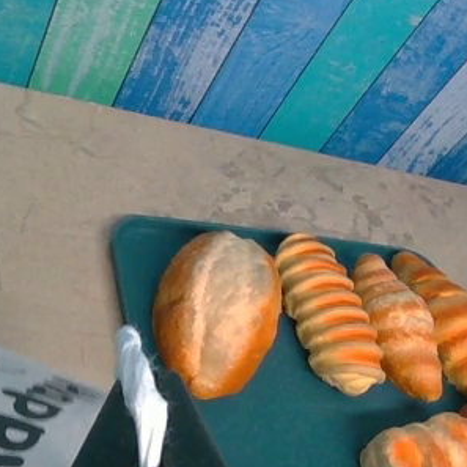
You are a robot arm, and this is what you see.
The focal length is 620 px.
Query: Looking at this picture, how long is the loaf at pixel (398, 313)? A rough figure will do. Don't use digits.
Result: Fourteen centimetres
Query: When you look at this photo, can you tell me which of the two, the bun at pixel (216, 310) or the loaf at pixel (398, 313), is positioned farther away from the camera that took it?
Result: The loaf
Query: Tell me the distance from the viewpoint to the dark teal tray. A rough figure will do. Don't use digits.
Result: Forty-five centimetres
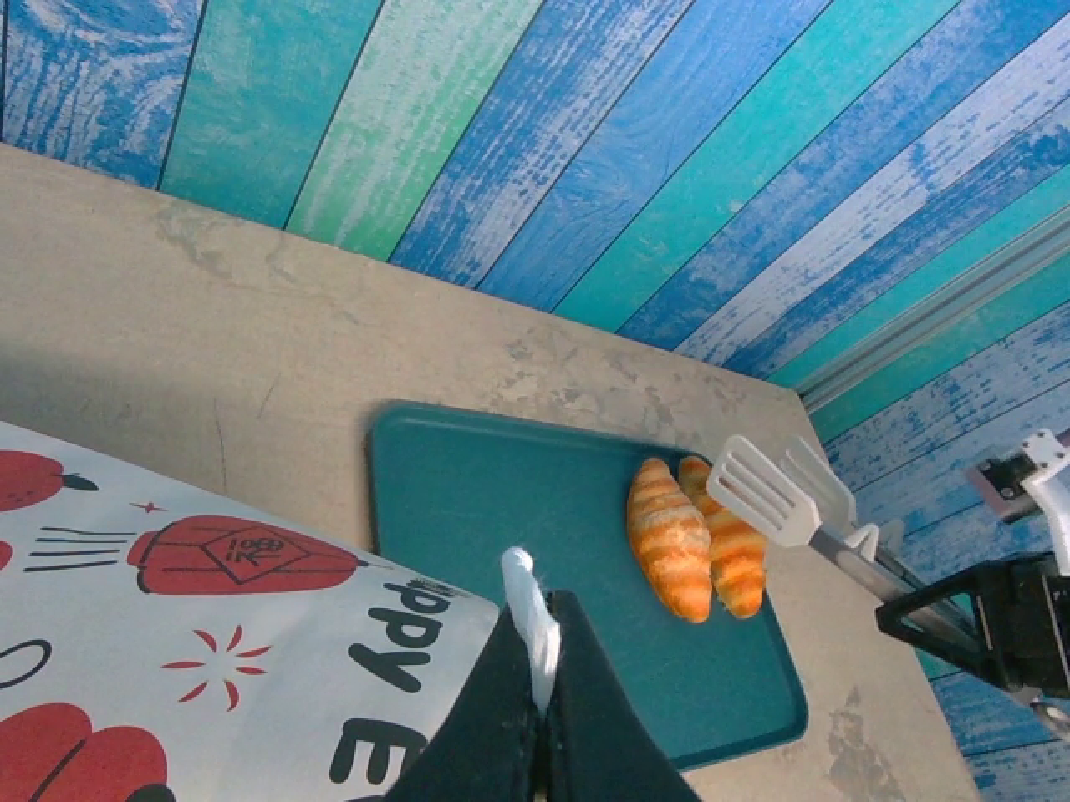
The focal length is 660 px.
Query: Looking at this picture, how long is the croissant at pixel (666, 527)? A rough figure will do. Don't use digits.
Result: Thirteen centimetres
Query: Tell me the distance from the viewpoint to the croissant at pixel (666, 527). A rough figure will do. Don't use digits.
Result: Fifty-three centimetres
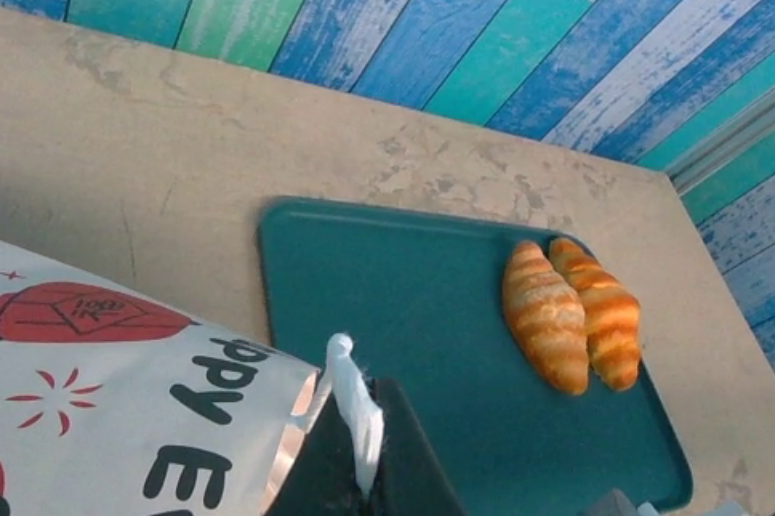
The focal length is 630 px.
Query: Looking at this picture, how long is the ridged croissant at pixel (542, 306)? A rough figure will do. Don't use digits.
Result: Twelve centimetres
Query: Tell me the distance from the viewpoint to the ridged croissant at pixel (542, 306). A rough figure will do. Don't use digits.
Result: Fifty-three centimetres
